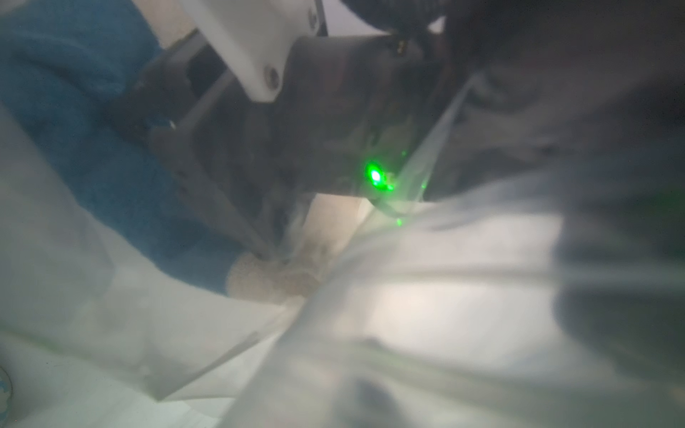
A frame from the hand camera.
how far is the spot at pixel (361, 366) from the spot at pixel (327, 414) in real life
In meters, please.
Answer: Around 0.049 m
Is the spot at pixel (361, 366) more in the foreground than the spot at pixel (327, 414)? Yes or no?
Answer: Yes
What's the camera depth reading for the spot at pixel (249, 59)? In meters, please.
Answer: Around 0.070 m
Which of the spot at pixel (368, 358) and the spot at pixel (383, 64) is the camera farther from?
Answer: The spot at pixel (368, 358)
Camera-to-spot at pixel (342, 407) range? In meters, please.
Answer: Around 0.063 m
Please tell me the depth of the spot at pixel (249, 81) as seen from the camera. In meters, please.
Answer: Around 0.071 m
